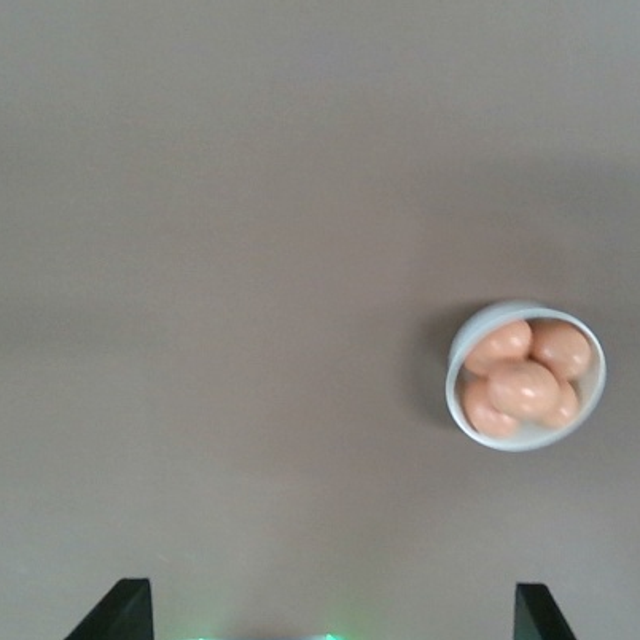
Question: how far left right up down to get on the egg at x=508, y=344
Give it in mm. Number only. Count right and down as positive.
Answer: (+106, -47)

Question: Does the end effector need a leftward or rightward shift to align with the bowl at x=532, y=437?
Answer: right

Question: Along the approach axis, how far is the bowl at x=532, y=437 ahead of the jaws (mm)? Number only.
Answer: 324

Question: How much more forward travel do the fingers need to be level with the egg at x=508, y=344 (mm)? Number only.
Answer: 283

